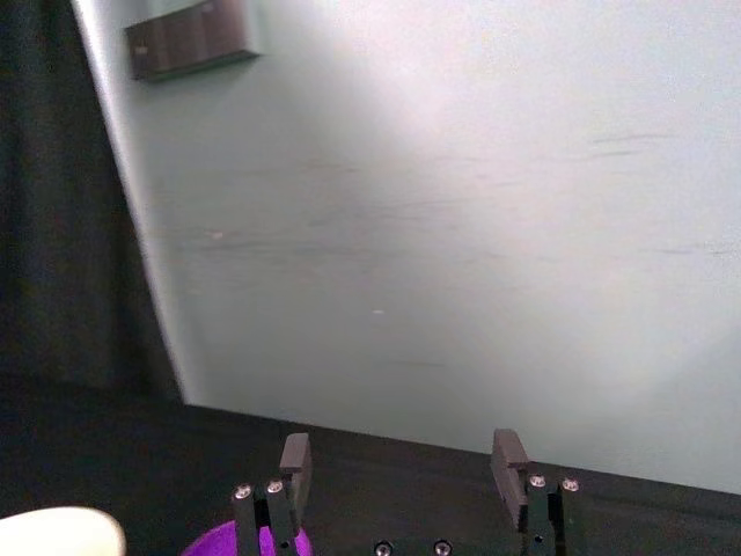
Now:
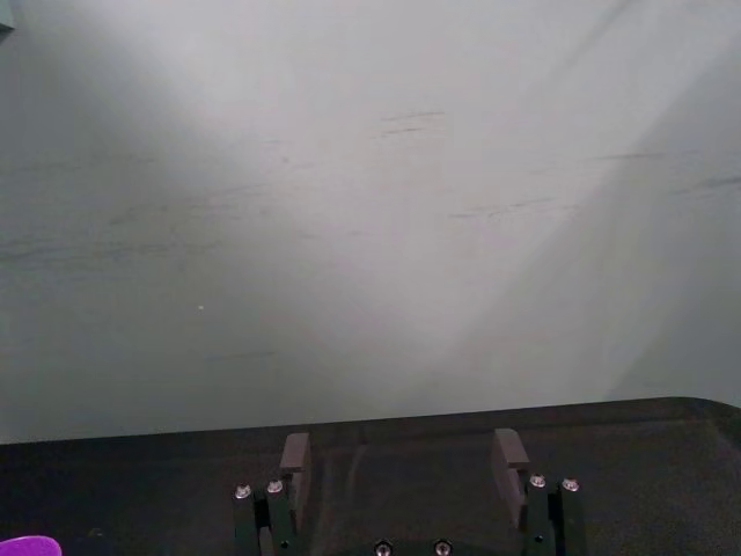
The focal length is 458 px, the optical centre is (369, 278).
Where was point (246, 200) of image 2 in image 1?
[436, 215]
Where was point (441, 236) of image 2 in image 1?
[645, 272]
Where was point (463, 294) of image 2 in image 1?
[663, 339]
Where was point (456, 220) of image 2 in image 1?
[667, 256]
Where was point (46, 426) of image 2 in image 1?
[234, 394]
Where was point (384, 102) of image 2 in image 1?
[599, 123]
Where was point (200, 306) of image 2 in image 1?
[378, 310]
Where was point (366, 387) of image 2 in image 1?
[532, 418]
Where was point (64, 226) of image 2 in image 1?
[272, 224]
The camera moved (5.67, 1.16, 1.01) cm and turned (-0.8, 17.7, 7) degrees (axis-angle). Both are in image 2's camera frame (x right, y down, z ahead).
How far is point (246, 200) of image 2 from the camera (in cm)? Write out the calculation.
In image 1: (436, 215)
Lens distortion: small
With the camera's turn undone = (436, 215) rotated by (0.8, -17.7, -7) degrees = (285, 209)
Disparity in x = 285 − 246 = 39 px
Pixels from centre = 285 − 369 = -84 px
Depth = (focal length × move right − pixels from centre × move ahead) / disparity = (458 × 5.67 − (-84) × 1.01) / 39 = (2596.86 − (-84.84)) / 39 = 2681.7 / 39 = 68.8 cm
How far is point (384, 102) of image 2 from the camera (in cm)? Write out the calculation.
In image 1: (599, 123)
Lens distortion: small
With the camera's turn undone = (599, 123) rotated by (0.8, -17.7, -7) degrees = (424, 114)
Disparity in x = 424 − 384 = 40 px
Pixels from centre = 424 − 369 = 55 px
Depth = (focal length × move right − pixels from centre × move ahead) / disparity = (458 × 5.67 − 55 × 1.01) / 40 = (2596.86 − 55.55) / 40 = 2541.31 / 40 = 63.5 cm
